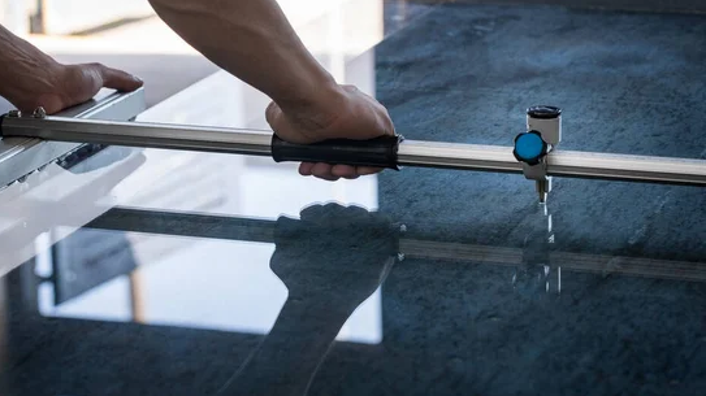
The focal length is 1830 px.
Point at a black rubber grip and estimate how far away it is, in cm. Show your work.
Position in the image: (342, 152)
Opposite edges: (273, 151), (397, 152)
Apparent span = √((397 - 273)² + (152 - 151)²) = 124 px
Physical span ≈ 12.0 cm
Distance from the camera = focal length × physical span / apparent span = 1830 × 12.0 / 124 = 177.1 cm
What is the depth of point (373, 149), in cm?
177.0
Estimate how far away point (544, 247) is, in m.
1.710
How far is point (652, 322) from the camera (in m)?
1.555
